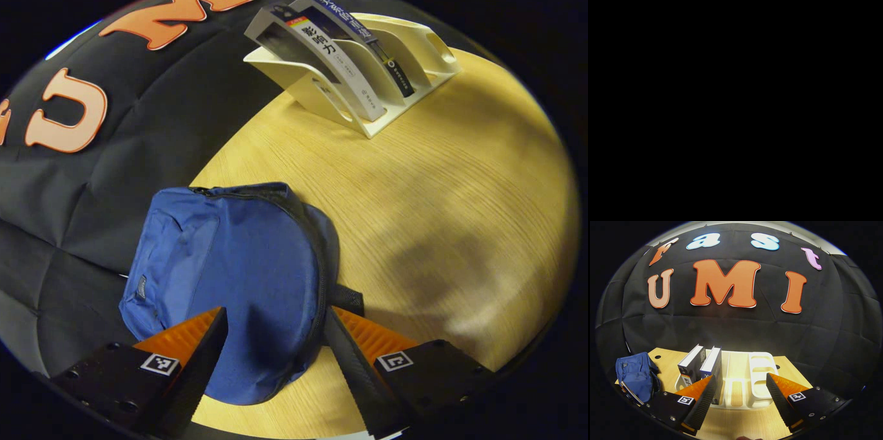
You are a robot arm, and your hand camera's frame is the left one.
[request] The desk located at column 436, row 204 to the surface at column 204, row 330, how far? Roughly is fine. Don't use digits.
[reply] Ten inches
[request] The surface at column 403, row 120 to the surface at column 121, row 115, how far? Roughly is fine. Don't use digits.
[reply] Twenty-seven inches
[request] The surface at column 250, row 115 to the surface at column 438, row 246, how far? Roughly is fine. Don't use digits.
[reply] Twenty-five inches
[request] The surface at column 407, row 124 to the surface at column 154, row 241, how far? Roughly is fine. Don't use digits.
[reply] Twenty inches
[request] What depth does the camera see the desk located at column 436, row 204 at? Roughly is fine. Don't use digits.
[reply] Eight inches
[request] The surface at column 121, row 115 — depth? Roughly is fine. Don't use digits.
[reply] Fourteen inches
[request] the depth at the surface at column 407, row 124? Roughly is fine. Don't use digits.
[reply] Ten inches
